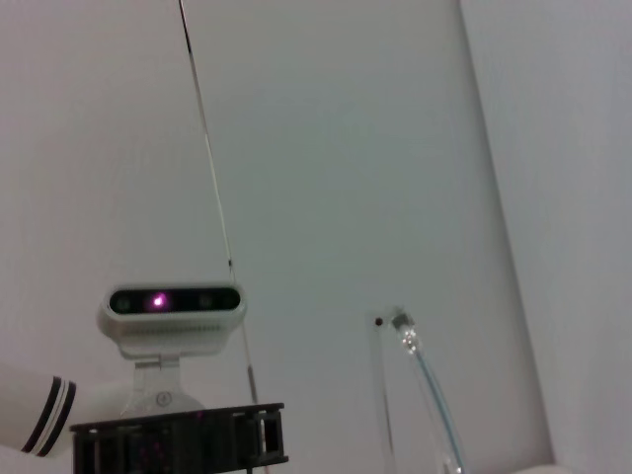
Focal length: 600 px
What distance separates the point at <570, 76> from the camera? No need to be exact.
About 25 inches
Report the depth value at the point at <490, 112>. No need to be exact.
About 32 inches
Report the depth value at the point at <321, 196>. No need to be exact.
About 31 inches
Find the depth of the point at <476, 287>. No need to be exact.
About 32 inches
